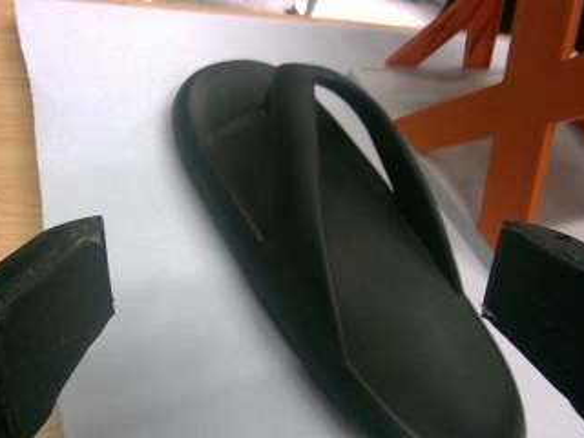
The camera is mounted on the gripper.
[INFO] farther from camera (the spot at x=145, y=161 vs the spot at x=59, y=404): The spot at x=145, y=161
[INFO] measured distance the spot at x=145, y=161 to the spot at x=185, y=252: 2.7 inches
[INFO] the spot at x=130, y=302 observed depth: 7.1 inches
